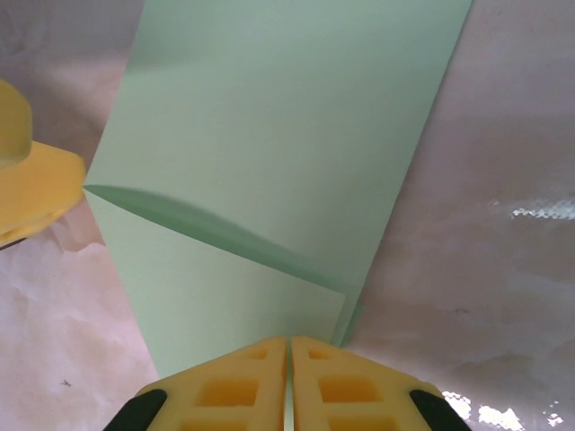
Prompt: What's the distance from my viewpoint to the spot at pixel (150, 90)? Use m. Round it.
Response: 0.12 m

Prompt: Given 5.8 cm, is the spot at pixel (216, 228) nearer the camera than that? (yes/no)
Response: no

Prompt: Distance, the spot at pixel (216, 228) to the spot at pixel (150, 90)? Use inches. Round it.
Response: 2 in

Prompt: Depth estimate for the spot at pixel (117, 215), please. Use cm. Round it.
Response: 11 cm

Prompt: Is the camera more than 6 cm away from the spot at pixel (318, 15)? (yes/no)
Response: yes

